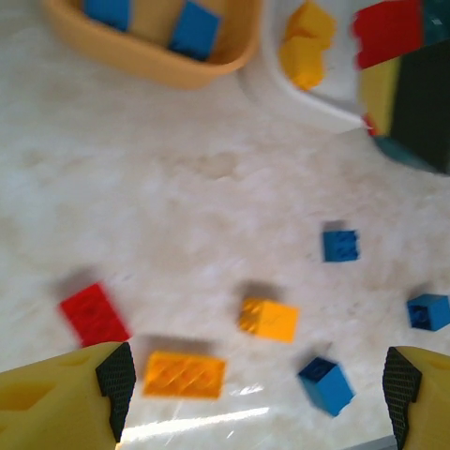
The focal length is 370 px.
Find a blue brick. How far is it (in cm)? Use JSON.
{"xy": [325, 384], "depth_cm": 33.4}
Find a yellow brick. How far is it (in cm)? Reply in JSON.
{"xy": [173, 374], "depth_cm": 28.1}
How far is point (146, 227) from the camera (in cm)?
30.1
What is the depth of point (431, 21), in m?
0.49
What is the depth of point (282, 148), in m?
0.37
